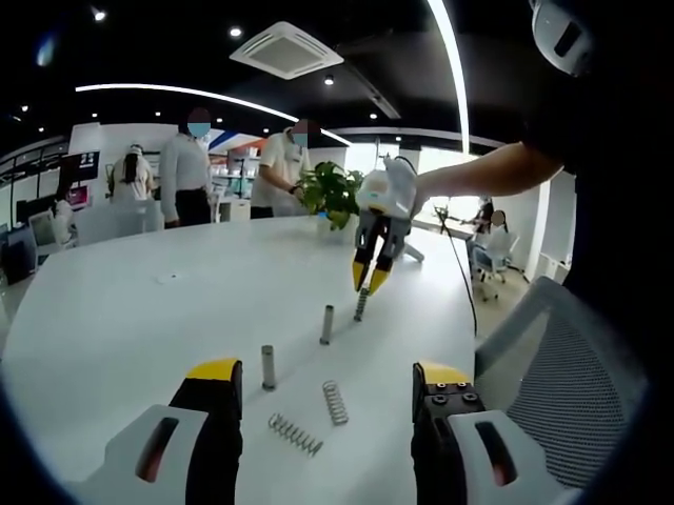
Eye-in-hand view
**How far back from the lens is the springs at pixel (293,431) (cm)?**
Approx. 15.9 centimeters.

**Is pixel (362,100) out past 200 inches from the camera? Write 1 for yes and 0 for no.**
0

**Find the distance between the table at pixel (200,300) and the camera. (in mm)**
Approx. 352 millimeters.

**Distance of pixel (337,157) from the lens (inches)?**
Approx. 224.0 inches.

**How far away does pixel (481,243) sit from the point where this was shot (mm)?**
Approx. 2699 millimeters.

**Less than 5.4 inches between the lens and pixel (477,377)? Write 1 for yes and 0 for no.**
0

